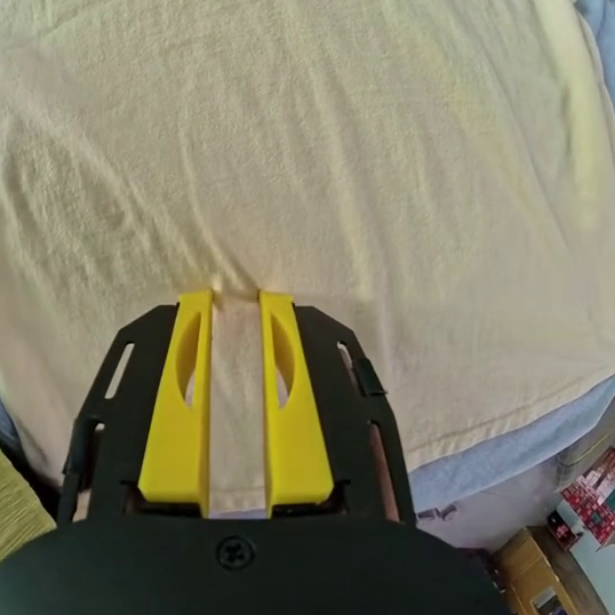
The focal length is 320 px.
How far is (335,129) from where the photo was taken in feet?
0.542

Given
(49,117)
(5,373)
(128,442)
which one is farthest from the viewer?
(5,373)

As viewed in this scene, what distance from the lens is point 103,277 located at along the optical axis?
16.6cm

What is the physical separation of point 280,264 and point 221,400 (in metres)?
0.097

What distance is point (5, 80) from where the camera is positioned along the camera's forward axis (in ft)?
0.368

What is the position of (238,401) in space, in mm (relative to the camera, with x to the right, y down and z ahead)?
(-44, 62, 201)

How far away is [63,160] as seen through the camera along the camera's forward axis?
0.464 feet

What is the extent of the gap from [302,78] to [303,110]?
0.065ft

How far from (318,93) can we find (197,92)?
6.8cm

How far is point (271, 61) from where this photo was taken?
0.149 meters

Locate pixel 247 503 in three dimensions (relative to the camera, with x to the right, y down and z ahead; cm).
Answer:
(-4.2, 15.8, 22.5)

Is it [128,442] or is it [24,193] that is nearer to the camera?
[128,442]

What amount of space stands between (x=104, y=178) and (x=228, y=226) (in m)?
0.080

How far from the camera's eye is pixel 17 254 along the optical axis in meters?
0.150

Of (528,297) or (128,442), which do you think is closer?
(128,442)

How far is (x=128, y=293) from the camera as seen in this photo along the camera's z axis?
171 millimetres

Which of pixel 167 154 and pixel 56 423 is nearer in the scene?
pixel 167 154

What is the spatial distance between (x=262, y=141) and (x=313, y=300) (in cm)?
9.5

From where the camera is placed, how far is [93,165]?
146 millimetres

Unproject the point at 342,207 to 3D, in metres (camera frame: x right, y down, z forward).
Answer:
(0.021, -0.056, 0.178)

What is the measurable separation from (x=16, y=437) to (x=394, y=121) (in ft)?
1.203

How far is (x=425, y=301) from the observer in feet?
0.661

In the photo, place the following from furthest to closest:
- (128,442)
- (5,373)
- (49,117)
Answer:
1. (5,373)
2. (49,117)
3. (128,442)
